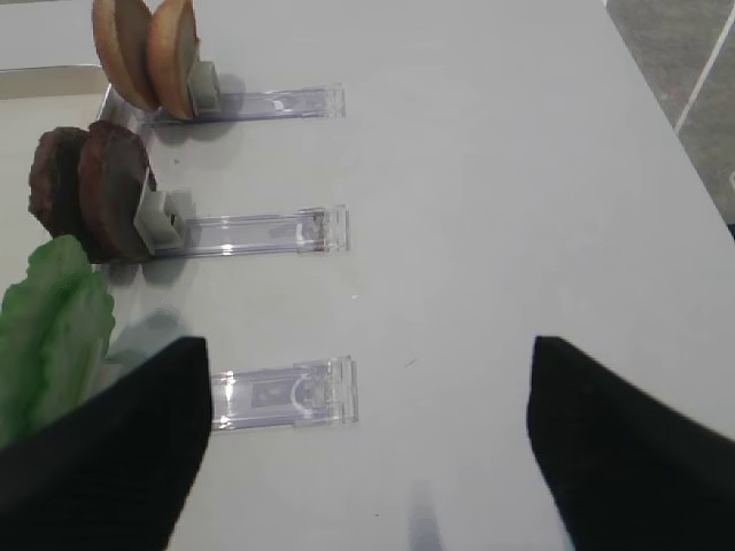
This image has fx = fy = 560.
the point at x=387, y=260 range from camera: 40 cm
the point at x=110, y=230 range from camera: 34 cm
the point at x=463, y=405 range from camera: 33 cm
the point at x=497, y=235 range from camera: 40 cm
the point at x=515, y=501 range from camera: 30 cm
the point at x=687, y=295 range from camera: 37 cm
